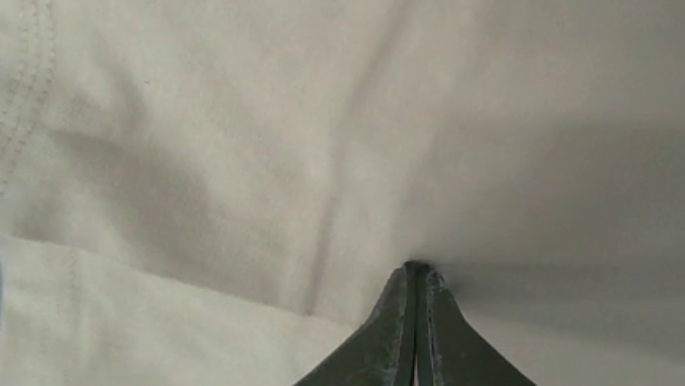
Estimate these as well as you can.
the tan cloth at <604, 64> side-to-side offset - right 3.5 cm
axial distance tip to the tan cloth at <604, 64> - 1.2 cm
